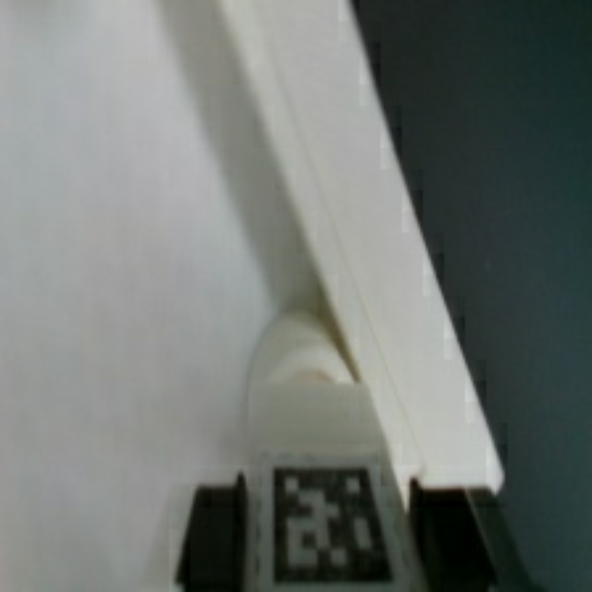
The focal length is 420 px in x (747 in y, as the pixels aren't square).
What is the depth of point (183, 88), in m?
0.128
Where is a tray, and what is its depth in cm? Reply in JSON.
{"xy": [107, 292], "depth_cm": 13.0}
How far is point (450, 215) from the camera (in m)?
0.152
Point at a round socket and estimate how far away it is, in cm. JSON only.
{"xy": [307, 358], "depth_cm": 12.9}
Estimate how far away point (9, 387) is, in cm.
12.8
